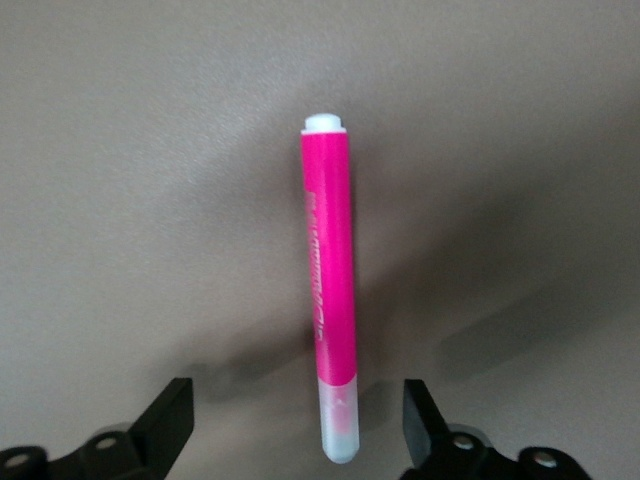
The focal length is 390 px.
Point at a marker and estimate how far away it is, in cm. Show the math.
Pixel: (328, 269)
Endpoints: (312, 290), (354, 287)
Size in the image = sqrt((354 - 312)**2 + (290 - 287)**2) = 42 px
True size ~ 1.4 cm
Distance from the camera = focal length * true size / size in the image = 390 * 1.4 / 42 = 13.0 cm
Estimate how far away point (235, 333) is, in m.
0.147
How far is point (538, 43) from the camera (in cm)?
12.1
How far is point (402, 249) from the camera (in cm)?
14.0
